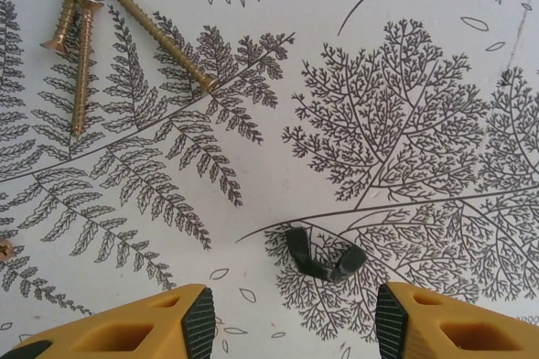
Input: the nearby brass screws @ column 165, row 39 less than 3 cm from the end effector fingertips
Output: no
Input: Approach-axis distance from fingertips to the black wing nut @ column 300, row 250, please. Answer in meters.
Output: 0.022
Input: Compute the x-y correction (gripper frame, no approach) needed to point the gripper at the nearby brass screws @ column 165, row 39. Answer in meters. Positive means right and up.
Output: (-0.037, 0.060)
